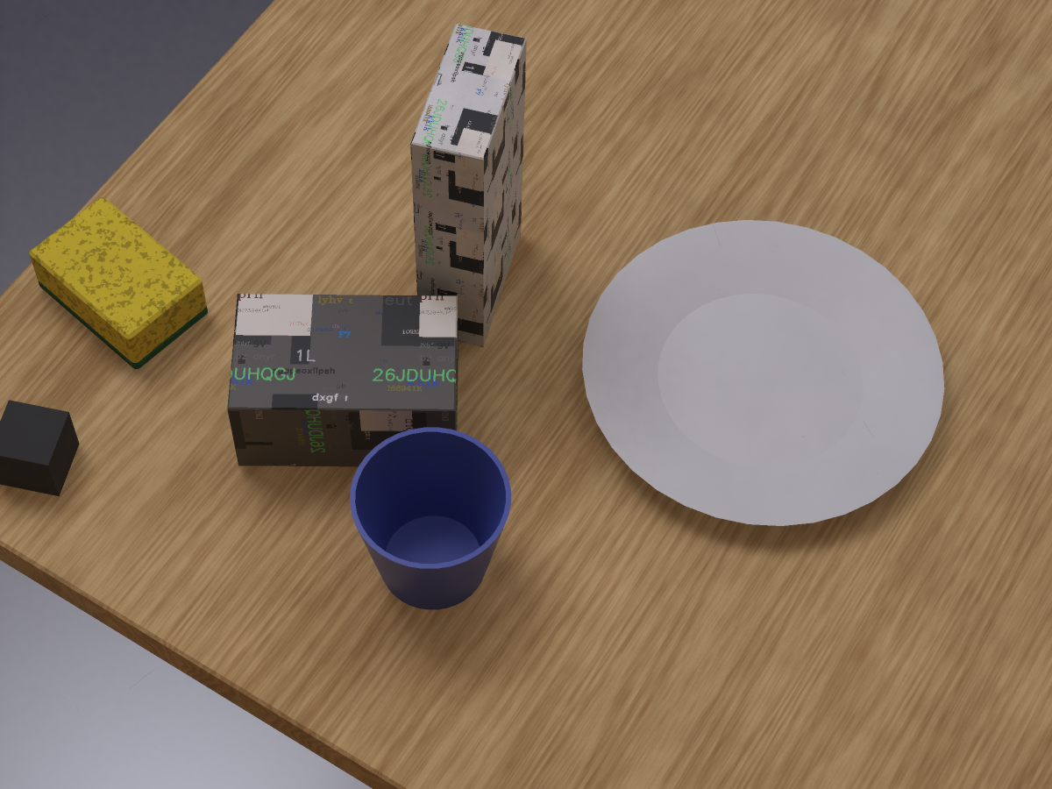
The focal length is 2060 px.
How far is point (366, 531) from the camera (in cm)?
114.8
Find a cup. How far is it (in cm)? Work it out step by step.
Position in the image: (430, 514)
Edge pixels: (392, 592), (457, 431)
Size in pixels = sqrt((457 - 392)^2 + (592 - 431)^2) = 174 px
Physical size: about 9.9 cm
Depth = focal length * physical size / size in pixels = 2060 * 9.9 / 174 = 117.2 cm
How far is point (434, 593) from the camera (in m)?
1.16
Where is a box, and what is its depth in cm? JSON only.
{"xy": [470, 174], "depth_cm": 113.7}
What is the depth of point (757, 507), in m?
1.21
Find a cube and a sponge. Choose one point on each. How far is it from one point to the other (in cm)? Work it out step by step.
Cube: pixel (36, 447), depth: about 119.6 cm
Sponge: pixel (119, 282), depth: about 125.9 cm
Difference in the image plane: about 10.5 cm
Depth difference = 125.9 - 119.6 = 6.3 cm
Straight-line distance = sqrt(difference in the image plane^2 + depth difference^2) = sqrt(10.5^2 + 6.3^2) = 12.2 cm
